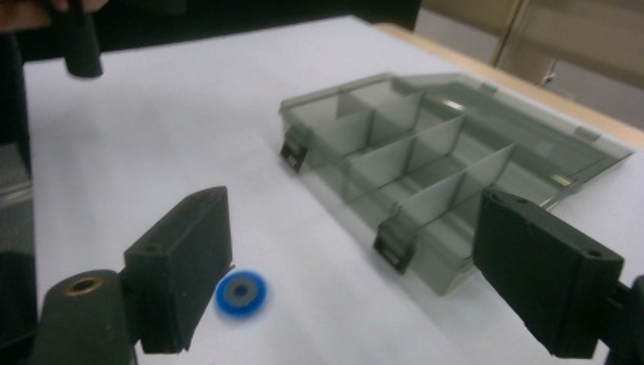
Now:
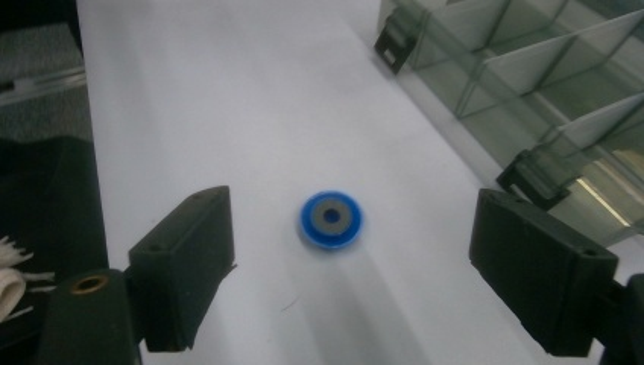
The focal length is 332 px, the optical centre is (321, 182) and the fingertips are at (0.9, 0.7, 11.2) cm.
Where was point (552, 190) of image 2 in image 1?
[402, 250]
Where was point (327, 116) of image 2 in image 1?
[241, 210]
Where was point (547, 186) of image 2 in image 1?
[399, 247]
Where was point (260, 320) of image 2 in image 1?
out of view
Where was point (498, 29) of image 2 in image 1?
[372, 135]
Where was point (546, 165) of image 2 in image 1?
[395, 231]
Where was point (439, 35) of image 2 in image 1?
[320, 145]
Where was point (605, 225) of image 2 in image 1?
[443, 273]
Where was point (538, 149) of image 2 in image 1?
[389, 220]
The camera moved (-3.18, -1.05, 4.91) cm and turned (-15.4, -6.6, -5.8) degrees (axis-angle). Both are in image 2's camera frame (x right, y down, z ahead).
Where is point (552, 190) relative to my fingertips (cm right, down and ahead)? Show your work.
In image 1: (402, 250)
Lens distortion: small
Corrected for the turn = (402, 250) rotated by (15.4, 6.6, 5.8) degrees = (439, 171)
Shift in x = 439 - 552 = -113 px
Pixels from centre = 439 - 321 = 118 px
Depth = (focal length * move right - pixels from centre * move ahead) / shift = (332 * (-3.18) - 118 * 4.91) / (-113) = (-1055.76 - 579.38) / (-113) = -1635.14 / (-113) = 14.5 cm
Right of the camera = (x - centre x) * depth / focal length = (552 - 321) * 14.5 / 332 = 10.1 cm
Down from the camera = (y - centre y) * depth / focal length = (190 - 182) * 14.5 / 332 = 0.3 cm
From the fingertips = (right, down, depth) - fingertips = (10.1, 0.3, 14.5) - (0.9, 0.7, 11.2) = (9.2, -0.4, 3.3) cm
Would closing now pinch that exact spot? no
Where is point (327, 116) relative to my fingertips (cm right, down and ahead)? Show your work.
In image 1: (241, 210)
Lens distortion: small
Corrected for the turn = (241, 210) rotated by (15.4, 6.6, 5.8) degrees = (282, 114)
Shift in x = 282 - 327 = -45 px
Pixels from centre = 282 - 321 = -39 px
Depth = (focal length * move right - pixels from centre * move ahead) / shift = (332 * (-3.18) - (-39) * 4.91) / (-45) = (-1055.76 - (-191.49)) / (-45) = -864.27 / (-45) = 19.2 cm
Right of the camera = (x - centre x) * depth / focal length = (327 - 321) * 19.2 / 332 = 0.3 cm
Down from the camera = (y - centre y) * depth / focal length = (116 - 182) * 19.2 / 332 = -3.8 cm
From the fingertips = (right, down, depth) - fingertips = (0.3, -3.8, 19.2) - (0.9, 0.7, 11.2) = (-0.6, -4.5, 8.0) cm
Would closing now pinch that exact spot? no
